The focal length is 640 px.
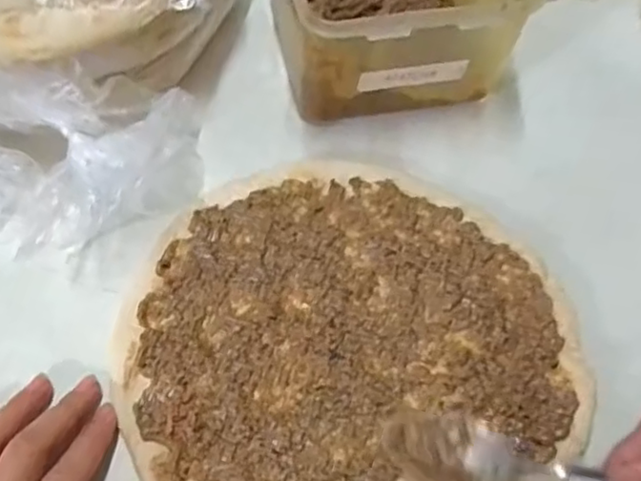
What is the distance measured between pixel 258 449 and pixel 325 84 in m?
0.219

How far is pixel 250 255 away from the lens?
1.196 feet

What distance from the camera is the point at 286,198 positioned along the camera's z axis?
0.387 meters

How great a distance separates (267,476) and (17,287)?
178mm

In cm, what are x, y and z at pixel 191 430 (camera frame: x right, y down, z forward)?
(-6.6, 9.7, 31.2)

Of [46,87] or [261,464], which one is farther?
[46,87]

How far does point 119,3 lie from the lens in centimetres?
35.6

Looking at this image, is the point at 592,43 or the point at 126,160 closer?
the point at 126,160

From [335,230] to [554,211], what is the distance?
0.140 m

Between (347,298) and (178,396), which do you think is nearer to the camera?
(178,396)

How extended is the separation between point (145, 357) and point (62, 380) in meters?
0.048

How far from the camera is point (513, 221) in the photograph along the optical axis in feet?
1.325

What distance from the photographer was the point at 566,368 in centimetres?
34.5

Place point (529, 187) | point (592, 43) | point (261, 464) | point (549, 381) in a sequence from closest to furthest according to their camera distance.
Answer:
point (261, 464) < point (549, 381) < point (529, 187) < point (592, 43)

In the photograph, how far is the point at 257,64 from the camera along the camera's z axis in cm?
44.8

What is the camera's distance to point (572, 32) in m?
0.484

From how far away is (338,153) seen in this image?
0.413m

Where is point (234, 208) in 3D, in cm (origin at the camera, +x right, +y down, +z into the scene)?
(-5.2, -1.8, 38.0)

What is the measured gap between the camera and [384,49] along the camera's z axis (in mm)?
380

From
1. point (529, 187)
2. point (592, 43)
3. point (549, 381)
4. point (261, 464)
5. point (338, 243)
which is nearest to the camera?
point (261, 464)

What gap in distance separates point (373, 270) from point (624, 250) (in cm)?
15.2

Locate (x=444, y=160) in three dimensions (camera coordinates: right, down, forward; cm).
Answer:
(7.7, -5.0, 42.1)

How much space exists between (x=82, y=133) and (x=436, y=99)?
22.5cm
